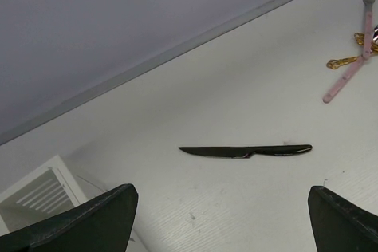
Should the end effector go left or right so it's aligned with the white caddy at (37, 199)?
left
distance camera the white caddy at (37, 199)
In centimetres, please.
39.4
